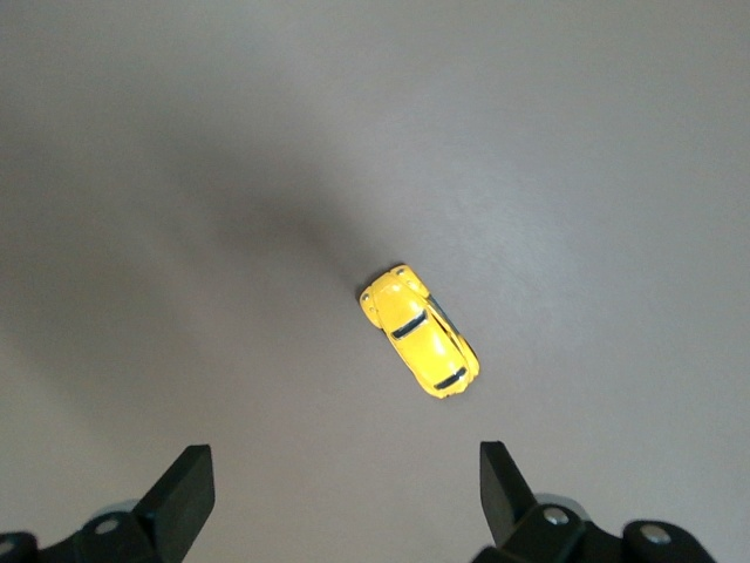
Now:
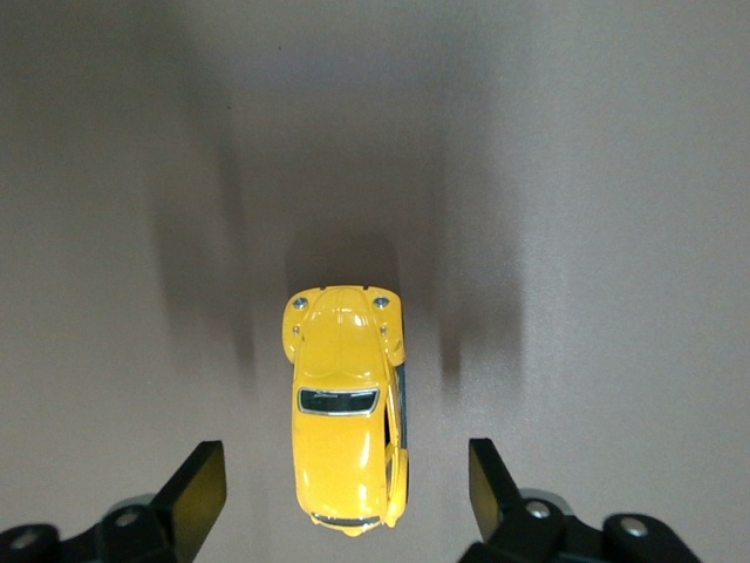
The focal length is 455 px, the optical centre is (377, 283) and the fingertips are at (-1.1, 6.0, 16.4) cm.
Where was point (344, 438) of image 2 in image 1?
[423, 339]
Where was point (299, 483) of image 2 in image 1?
[416, 373]
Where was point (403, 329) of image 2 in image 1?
[418, 277]
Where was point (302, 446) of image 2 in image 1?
[407, 354]
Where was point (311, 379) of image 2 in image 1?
[392, 325]
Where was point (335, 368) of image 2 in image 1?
[399, 313]
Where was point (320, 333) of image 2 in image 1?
[383, 303]
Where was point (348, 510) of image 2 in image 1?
[447, 373]
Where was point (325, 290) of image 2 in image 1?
[373, 284]
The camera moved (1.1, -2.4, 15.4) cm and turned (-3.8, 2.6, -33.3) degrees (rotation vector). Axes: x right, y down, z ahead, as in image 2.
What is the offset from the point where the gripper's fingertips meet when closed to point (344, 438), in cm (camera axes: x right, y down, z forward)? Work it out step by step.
In image 1: (423, 339)
Lens distortion: small
Corrected for the turn = (423, 339) rotated by (3.8, -2.6, 33.3) degrees = (374, 320)
Shift in y = 320 - 438 = -118 px
Pixels from centre = 320 - 283 = 37 px
Depth = (focal length * move down - pixels from centre * move ahead) / shift = (455 * (-2.4) - 37 * 15.4) / (-118) = (-1092 - 569.8) / (-118) = -1661.8 / (-118) = 14.1 cm
Right of the camera = (x - centre x) * depth / focal length = (344 - 377) * 14.1 / 455 = -1.0 cm
Down from the camera = (y - centre y) * depth / focal length = (438 - 283) * 14.1 / 455 = 4.8 cm
From the fingertips = (right, down, depth) - fingertips = (-1.0, 4.8, 14.1) - (-1.1, 6.0, 16.4) = (0.1, -1.2, -2.3) cm
Is that point where the fingertips would close? maybe
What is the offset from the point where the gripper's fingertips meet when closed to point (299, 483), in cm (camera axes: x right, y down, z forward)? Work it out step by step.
In image 1: (416, 373)
Lens distortion: small
Corrected for the turn = (416, 373) rotated by (3.8, -2.6, 33.3) degrees = (349, 344)
Shift in y = 344 - 483 = -139 px
Pixels from centre = 344 - 283 = 61 px
Depth = (focal length * move down - pixels from centre * move ahead) / shift = (455 * (-2.4) - 61 * 15.4) / (-139) = (-1092 - 939.4) / (-139) = -2031.4 / (-139) = 14.6 cm
Right of the camera = (x - centre x) * depth / focal length = (299 - 377) * 14.6 / 455 = -2.5 cm
Down from the camera = (y - centre y) * depth / focal length = (483 - 283) * 14.6 / 455 = 6.4 cm
From the fingertips = (right, down, depth) - fingertips = (-2.5, 6.4, 14.6) - (-1.1, 6.0, 16.4) = (-1.4, 0.4, -1.8) cm
Is that point where the fingertips would close? yes
